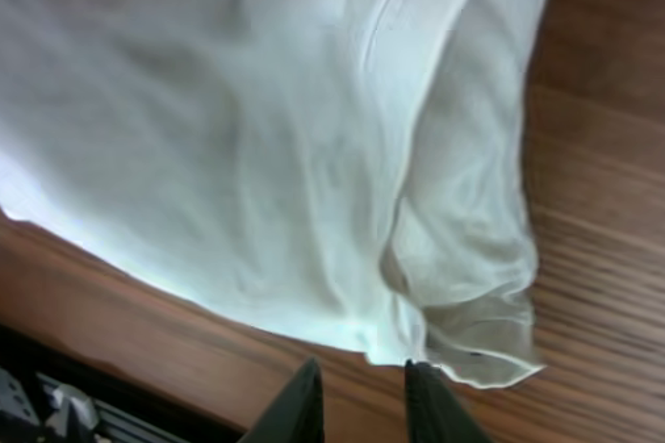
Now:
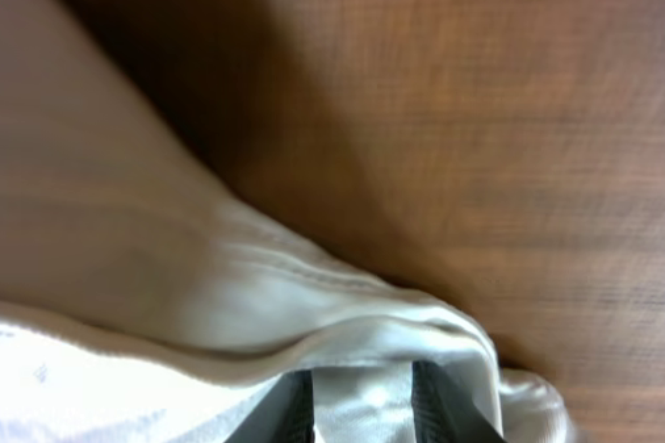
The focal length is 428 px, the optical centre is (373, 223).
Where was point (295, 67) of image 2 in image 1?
out of view
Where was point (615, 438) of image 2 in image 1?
out of view
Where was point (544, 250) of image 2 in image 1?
out of view
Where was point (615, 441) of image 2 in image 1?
out of view
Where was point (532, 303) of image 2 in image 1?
out of view
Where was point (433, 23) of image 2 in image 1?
out of view
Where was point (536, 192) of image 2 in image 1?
out of view
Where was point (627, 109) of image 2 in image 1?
out of view
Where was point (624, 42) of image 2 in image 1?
out of view
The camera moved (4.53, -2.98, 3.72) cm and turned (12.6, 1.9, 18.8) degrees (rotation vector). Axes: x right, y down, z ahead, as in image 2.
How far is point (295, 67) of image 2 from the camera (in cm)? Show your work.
In image 1: out of view, so can't triangulate
Depth by eye ~ 7.7 cm
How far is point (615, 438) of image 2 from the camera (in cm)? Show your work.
In image 1: out of view, so can't triangulate
Depth by eye ~ 10.1 cm
